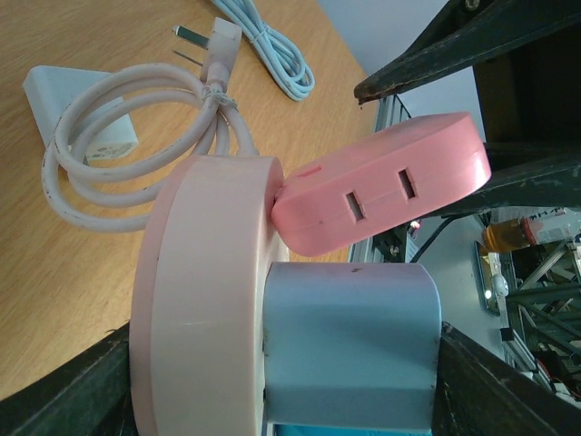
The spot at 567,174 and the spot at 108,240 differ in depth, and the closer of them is the spot at 567,174.
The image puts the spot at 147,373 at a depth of 76 millimeters.
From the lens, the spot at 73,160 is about 162 millimeters away.
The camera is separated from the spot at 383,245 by 488 millimeters.
